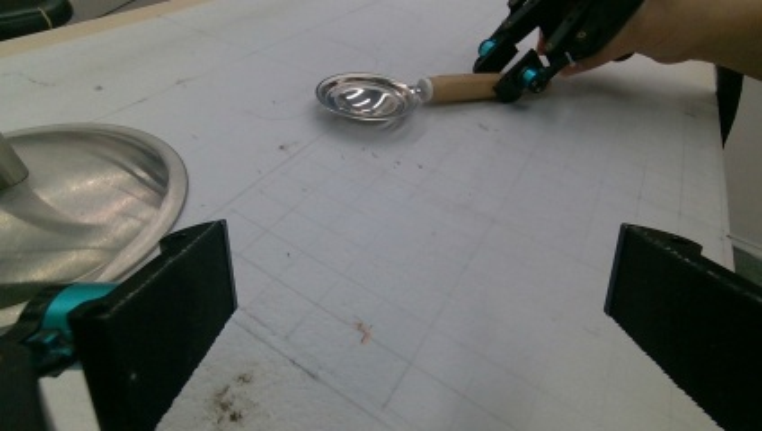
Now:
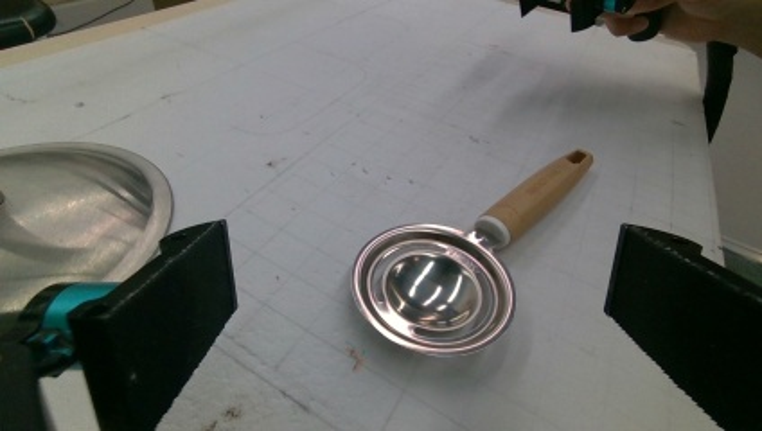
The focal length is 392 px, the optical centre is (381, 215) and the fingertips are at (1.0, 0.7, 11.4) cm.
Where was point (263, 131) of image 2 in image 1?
[275, 116]
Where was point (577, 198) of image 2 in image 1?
[585, 185]
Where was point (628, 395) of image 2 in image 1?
[630, 374]
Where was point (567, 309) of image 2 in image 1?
[572, 291]
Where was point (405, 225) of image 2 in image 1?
[413, 207]
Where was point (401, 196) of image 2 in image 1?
[410, 180]
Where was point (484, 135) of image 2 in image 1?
[493, 123]
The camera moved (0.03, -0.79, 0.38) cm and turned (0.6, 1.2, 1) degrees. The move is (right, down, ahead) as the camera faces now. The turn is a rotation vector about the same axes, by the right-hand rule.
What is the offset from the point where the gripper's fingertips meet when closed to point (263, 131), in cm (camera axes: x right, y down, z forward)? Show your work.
In image 1: (275, 116)
Lens distortion: small
Corrected for the turn = (275, 116) rotated by (-0.6, -1.2, -1) degrees = (265, 122)
Disparity in y = 122 - 131 = -9 px, too small to triangulate
Depth: about 27.1 cm
Right of the camera = (x - centre x) * depth / focal length = (263 - 381) * 27.1 / 392 = -8.2 cm
Down from the camera = (y - centre y) * depth / focal length = (131 - 215) * 27.1 / 392 = -5.8 cm
Offset = (right, down, depth) - fingertips = (-8.2, -5.8, 27.1) - (1.0, 0.7, 11.4) = (-9.2, -6.5, 15.7) cm
Between the fingers? no
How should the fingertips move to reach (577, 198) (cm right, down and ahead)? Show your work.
In image 1: (585, 185)
Lens distortion: small
Corrected for the turn = (585, 185) rotated by (-0.6, -1.2, -1) degrees = (574, 186)
Disparity in y = 186 - 198 = -12 px
Pixels from centre = 186 - 215 = -29 px
Depth = (focal length * move down - pixels from centre * move ahead) / disparity = (392 * (-0.79) - (-29) * 0.38) / (-12) = (-309.68 - (-11.02)) / (-12) = -298.66 / (-12) = 24.9 cm
Right of the camera: about 12.6 cm
Down from the camera: about -1.1 cm
Offset = (right, down, depth) - fingertips = (12.6, -1.1, 24.9) - (1.0, 0.7, 11.4) = (11.6, -1.8, 13.5) cm
Between the fingers? no
